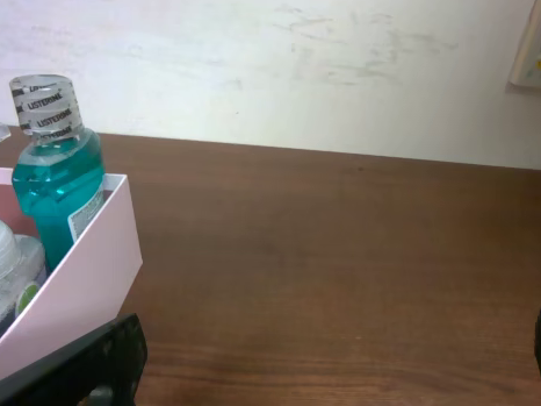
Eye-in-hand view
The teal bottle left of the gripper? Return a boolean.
true
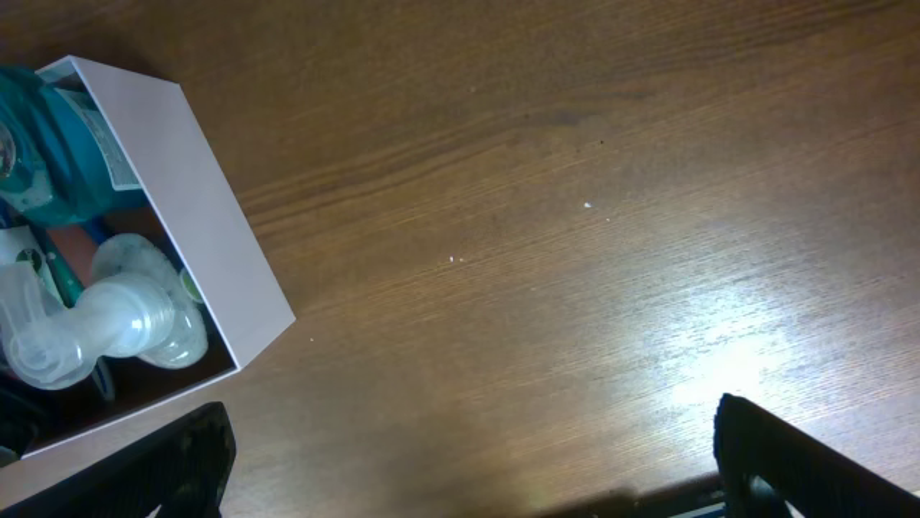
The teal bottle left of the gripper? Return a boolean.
true
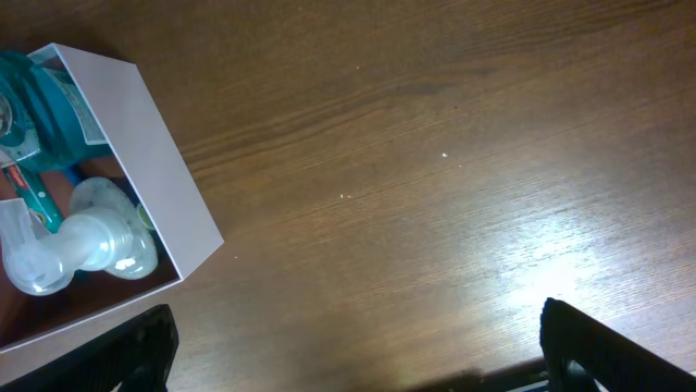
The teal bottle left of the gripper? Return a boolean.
true
